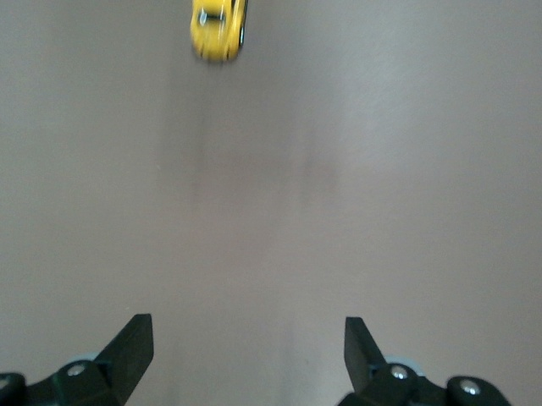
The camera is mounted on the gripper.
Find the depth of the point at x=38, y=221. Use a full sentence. By my estimate, the point at x=38, y=221 is 31 centimeters from the camera.
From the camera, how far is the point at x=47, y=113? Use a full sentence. Relative to the camera, the point at x=47, y=113 sits at a depth of 32 centimeters.
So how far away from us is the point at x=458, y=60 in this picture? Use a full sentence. The picture puts the point at x=458, y=60 at a depth of 29 centimeters.
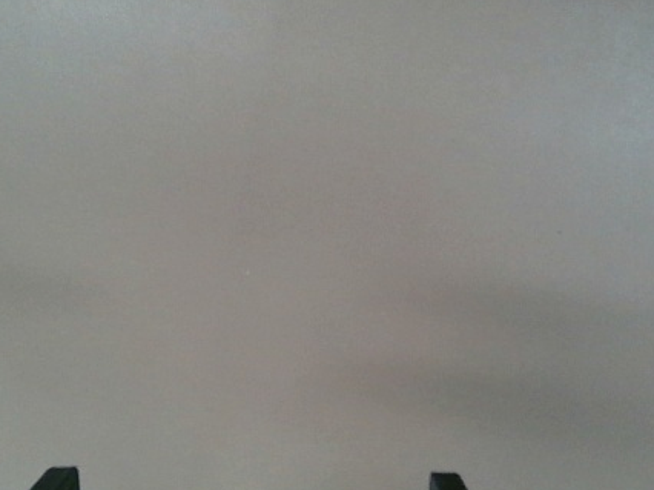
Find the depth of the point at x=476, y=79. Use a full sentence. By my estimate, the point at x=476, y=79 is 52 centimeters from the camera.
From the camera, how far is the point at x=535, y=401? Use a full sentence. Relative to the camera, the point at x=535, y=401 sits at a depth of 59 centimeters.
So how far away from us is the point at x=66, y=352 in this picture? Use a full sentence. The picture puts the point at x=66, y=352 at a depth of 57 centimeters.
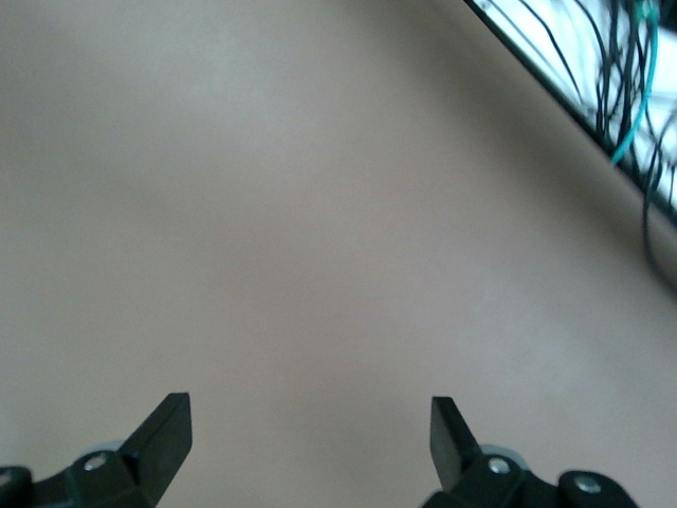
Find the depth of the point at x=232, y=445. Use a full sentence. By my estimate, the point at x=232, y=445 is 57 centimeters from the camera.
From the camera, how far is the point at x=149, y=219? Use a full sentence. Relative to the camera, the point at x=149, y=219 sits at a depth of 54 centimeters.
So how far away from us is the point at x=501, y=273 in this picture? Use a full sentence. The picture puts the point at x=501, y=273 at a depth of 57 centimeters.
